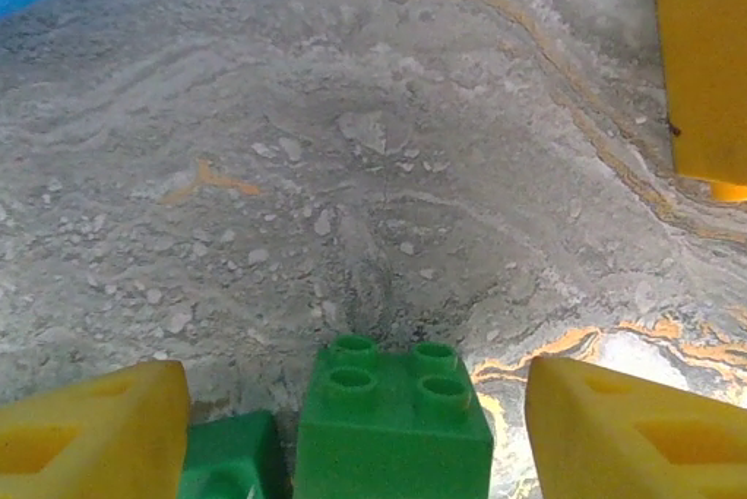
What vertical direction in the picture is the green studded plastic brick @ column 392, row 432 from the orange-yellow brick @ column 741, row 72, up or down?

down

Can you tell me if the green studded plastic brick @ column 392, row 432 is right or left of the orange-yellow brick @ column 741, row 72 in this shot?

left

